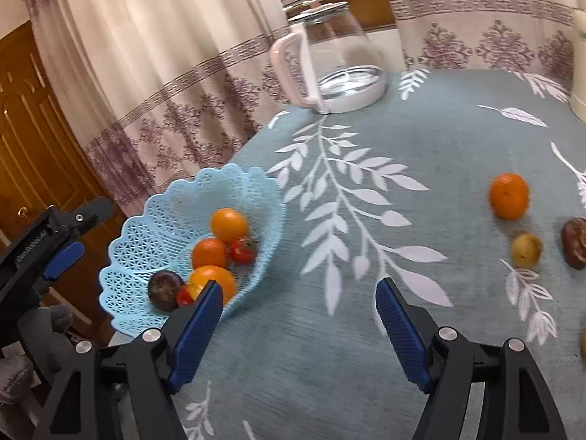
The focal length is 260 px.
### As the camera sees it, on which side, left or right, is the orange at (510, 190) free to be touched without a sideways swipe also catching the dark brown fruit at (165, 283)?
Right.

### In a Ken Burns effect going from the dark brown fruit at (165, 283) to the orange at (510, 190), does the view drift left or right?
Right.

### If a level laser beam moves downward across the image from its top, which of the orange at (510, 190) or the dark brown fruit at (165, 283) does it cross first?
The orange.

